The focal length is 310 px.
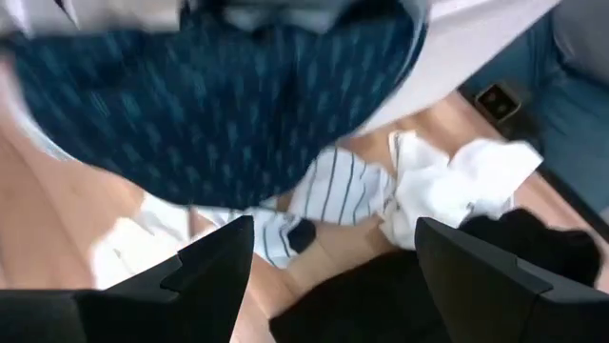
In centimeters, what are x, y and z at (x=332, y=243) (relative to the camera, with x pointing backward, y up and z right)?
(-33.7, -7.5, 2.8)

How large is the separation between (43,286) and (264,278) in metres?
0.21

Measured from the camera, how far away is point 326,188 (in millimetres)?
328

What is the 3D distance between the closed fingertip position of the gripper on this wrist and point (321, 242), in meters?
0.23

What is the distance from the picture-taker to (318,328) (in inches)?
10.30

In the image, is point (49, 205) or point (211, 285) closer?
point (211, 285)

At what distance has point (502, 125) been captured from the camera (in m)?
0.39

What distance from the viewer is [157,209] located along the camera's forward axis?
31.9 cm

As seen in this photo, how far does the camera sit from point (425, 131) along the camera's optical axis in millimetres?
393

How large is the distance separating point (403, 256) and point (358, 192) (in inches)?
3.12

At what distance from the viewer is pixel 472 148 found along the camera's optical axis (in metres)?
0.37

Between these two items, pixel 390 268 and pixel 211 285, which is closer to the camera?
pixel 211 285

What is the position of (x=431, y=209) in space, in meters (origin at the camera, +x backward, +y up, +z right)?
(-0.307, -0.035, 0.124)

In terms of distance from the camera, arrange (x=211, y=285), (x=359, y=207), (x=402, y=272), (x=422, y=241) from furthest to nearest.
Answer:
(x=359, y=207) > (x=402, y=272) > (x=422, y=241) > (x=211, y=285)

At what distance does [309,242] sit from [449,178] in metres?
0.16

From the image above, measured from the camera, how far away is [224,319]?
7.8cm

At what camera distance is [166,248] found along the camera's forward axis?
0.31 metres

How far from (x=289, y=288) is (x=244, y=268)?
9.58 inches

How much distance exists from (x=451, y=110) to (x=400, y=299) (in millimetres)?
267

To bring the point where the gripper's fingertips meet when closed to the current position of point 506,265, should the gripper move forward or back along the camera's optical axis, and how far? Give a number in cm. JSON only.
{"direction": "back", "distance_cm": 4.3}

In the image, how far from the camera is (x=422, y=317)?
0.802 feet

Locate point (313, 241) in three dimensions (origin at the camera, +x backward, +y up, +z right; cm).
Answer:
(-33.4, -7.3, 0.7)

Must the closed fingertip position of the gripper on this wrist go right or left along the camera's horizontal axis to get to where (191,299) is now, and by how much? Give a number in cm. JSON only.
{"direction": "left", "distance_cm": 3.3}

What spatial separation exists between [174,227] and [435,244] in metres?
0.29

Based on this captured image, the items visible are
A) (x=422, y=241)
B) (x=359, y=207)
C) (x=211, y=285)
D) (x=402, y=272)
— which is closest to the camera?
(x=211, y=285)

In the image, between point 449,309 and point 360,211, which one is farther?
point 360,211

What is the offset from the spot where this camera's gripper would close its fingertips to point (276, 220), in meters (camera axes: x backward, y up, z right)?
(-0.207, -0.028, -0.042)
